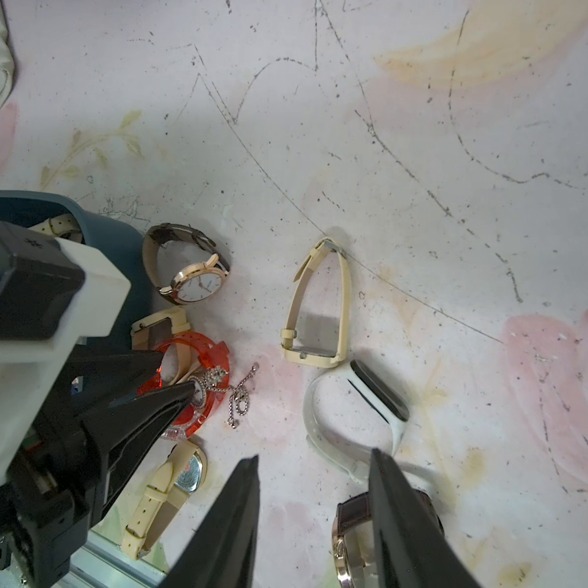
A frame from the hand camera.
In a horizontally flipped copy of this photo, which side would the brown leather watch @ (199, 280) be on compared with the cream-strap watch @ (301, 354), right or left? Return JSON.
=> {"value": "right"}
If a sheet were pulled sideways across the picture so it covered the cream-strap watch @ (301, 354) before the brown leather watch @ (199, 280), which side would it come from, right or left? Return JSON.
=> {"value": "right"}
